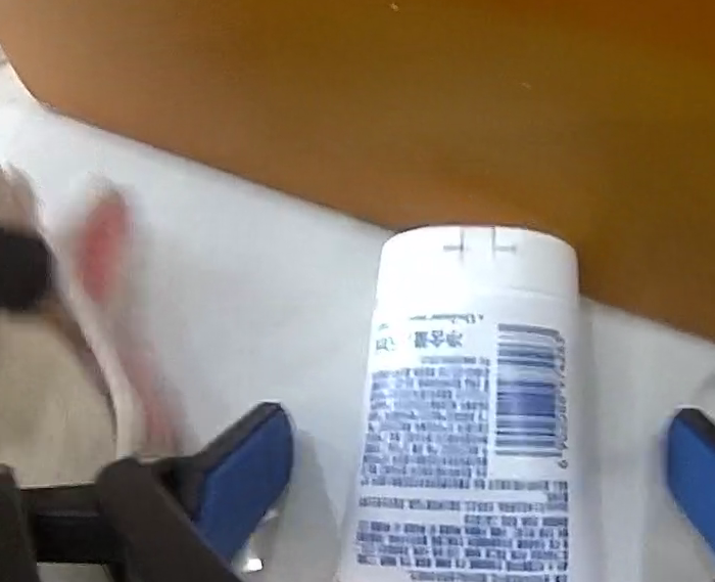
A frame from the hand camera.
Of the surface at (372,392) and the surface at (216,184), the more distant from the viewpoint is the surface at (216,184).
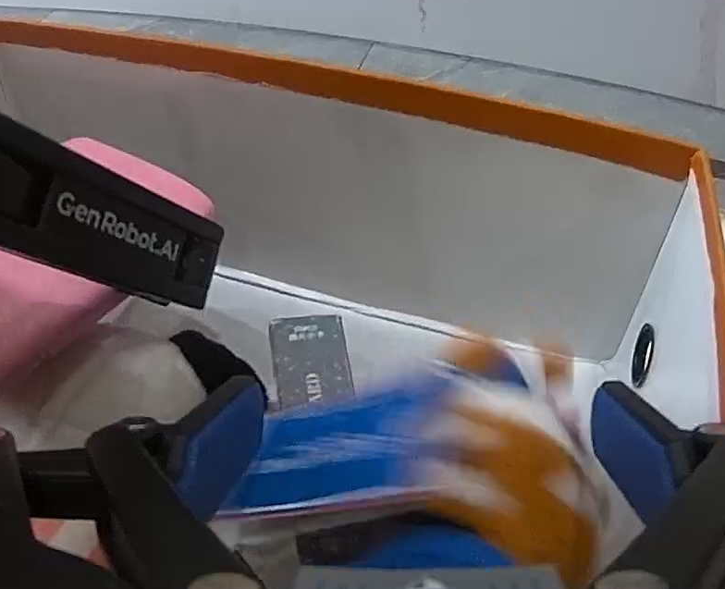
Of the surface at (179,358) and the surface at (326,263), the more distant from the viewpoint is the surface at (326,263).
